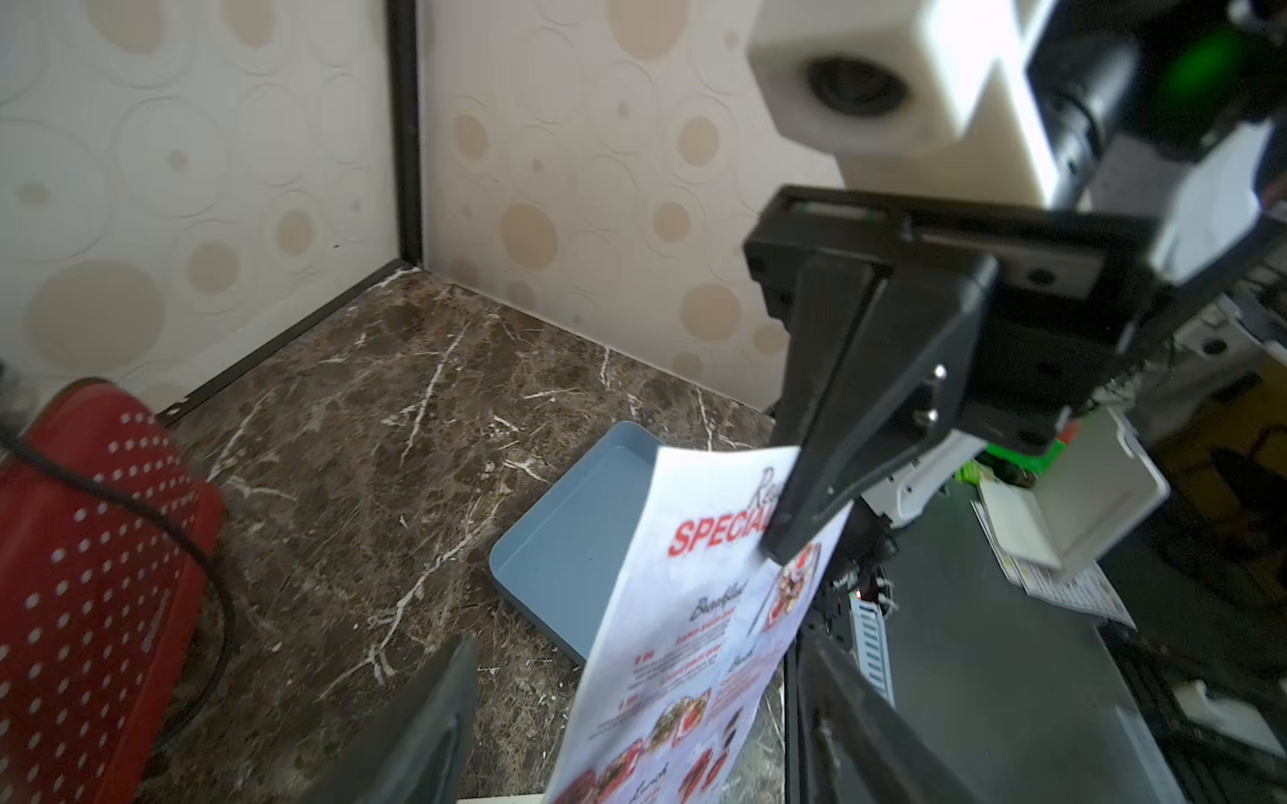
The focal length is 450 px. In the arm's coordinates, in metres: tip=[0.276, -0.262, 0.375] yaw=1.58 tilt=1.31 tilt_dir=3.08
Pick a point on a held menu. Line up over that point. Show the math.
Held menu: pixel (696, 628)
Spot straight below the gripper: (633, 664)
Error right in the image: about 0.020 m
Error up in the image: about 0.013 m
Image right, in the arm's axes = (cos(yaw), sin(yaw)) = (cos(1.58), sin(1.58)) = (-0.009, 1.000)
Image up, in the arm's axes = (-sin(yaw), cos(yaw)) = (-1.000, -0.009)
Move = error right * image right + error up * image up = 0.020 * (-0.009, 1.000) + 0.013 * (-1.000, -0.009) = (-0.013, 0.020) m
New position = tip + move = (0.276, -0.262) + (-0.013, 0.020) = (0.263, -0.242) m
Length of the move = sqrt((-0.013)^2 + 0.020^2) = 0.024 m
Lined up to begin with (within 0.02 m)? 0.024 >= 0.02, so no
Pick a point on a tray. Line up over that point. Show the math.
Tray: pixel (570, 549)
Spot straight below the gripper: (633, 664)
Error right in the image: about 0.017 m (measured in the arm's xy plane; from this camera angle, the point appears left of the landing spot)
Error up in the image: about 0.233 m
Image right, in the arm's axes = (cos(yaw), sin(yaw)) = (cos(1.58), sin(1.58)) = (-0.009, 1.000)
Image up, in the arm's axes = (-sin(yaw), cos(yaw)) = (-1.000, -0.009)
Move = error right * image right + error up * image up = 0.017 * (-0.009, 1.000) + 0.233 * (-1.000, -0.009) = (-0.233, 0.015) m
New position = tip + move = (0.276, -0.262) + (-0.233, 0.015) = (0.043, -0.247) m
Length of the move = sqrt((-0.233)^2 + 0.015^2) = 0.233 m
Lined up to begin with (within 0.02 m)? 0.233 >= 0.02, so no
